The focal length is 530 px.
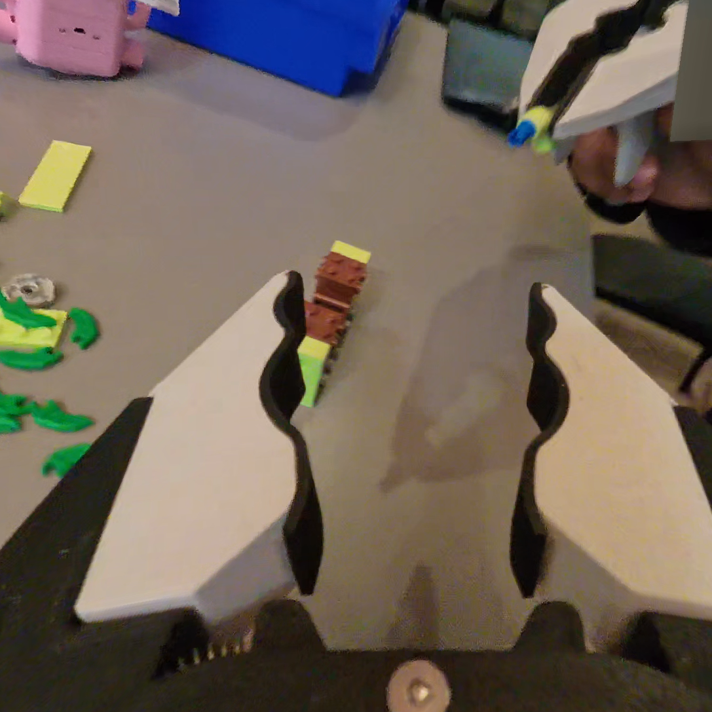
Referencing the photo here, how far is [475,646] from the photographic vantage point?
17.2 centimetres

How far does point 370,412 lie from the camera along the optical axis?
8.58 inches

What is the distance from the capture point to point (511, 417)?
23.1cm

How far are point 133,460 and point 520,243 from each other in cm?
27.9

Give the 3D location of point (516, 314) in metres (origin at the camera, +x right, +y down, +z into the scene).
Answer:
(0.088, -0.023, 0.273)

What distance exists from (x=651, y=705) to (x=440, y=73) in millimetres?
484

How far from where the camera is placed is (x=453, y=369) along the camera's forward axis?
24.1cm

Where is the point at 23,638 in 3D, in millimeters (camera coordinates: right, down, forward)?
(-35, 31, 65)

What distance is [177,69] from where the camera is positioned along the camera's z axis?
34.6 cm

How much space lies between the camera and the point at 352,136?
0.345 metres

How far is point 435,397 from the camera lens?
229 mm

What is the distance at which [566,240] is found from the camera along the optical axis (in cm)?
32.6

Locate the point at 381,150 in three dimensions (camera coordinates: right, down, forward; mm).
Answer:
(20, -136, 343)

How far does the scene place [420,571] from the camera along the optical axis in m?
0.183
